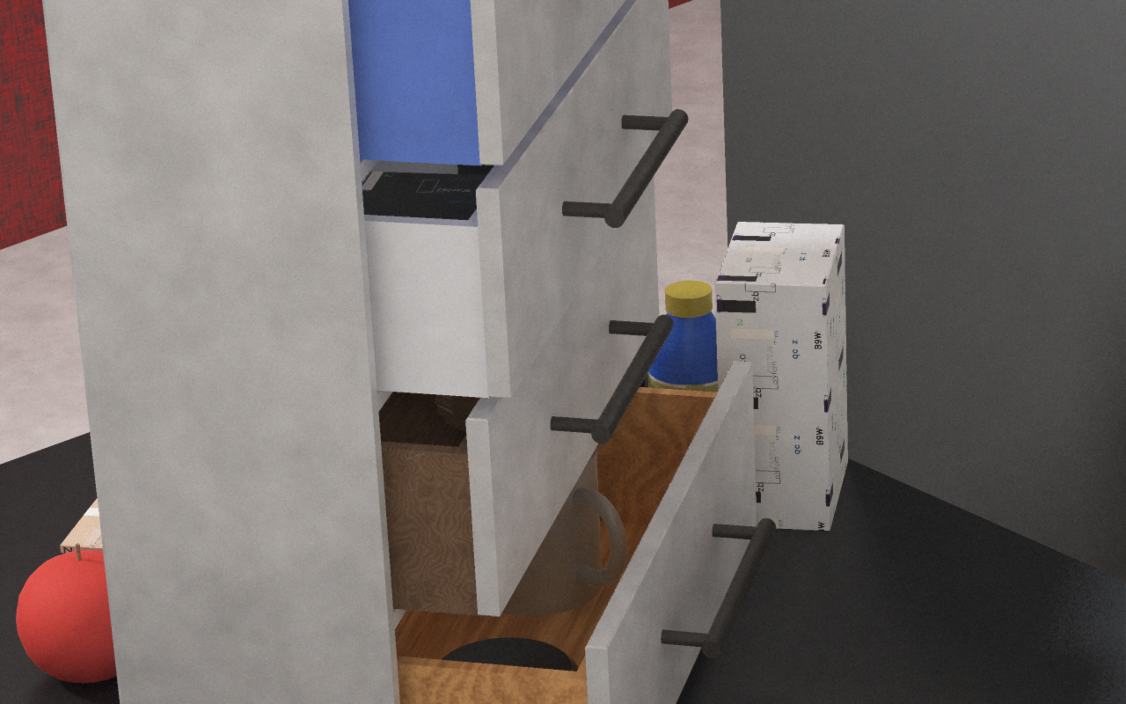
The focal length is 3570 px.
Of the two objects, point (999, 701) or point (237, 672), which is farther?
point (999, 701)

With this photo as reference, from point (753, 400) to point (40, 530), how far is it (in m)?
0.47

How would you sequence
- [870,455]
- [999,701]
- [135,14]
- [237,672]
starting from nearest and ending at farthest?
1. [135,14]
2. [237,672]
3. [999,701]
4. [870,455]

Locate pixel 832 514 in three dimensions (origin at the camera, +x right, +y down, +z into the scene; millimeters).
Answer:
(170, 102, 2253)

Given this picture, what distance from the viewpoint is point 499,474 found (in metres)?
1.85

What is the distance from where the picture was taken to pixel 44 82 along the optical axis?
4941 millimetres

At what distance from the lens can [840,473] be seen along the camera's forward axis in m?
2.29

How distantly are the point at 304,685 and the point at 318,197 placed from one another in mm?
282

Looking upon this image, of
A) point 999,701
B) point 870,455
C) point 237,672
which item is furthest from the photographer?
point 870,455

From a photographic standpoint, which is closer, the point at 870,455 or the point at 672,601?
the point at 672,601

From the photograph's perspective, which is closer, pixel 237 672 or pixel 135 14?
pixel 135 14

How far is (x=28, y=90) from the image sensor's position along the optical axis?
4926mm

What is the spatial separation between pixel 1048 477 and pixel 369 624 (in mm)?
841

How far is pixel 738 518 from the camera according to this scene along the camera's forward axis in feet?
7.12

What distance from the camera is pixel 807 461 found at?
2225 mm

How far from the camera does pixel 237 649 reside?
1.90 m

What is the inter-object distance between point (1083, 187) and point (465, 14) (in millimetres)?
836

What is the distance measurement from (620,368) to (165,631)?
1.113 ft

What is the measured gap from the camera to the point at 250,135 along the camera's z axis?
1.77 m

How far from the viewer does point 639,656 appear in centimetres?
193.4

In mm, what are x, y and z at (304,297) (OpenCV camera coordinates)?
(-130, -27, 1803)

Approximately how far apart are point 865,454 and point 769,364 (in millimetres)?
548

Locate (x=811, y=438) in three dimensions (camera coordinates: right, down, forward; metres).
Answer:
(0.154, 0.054, 2.218)
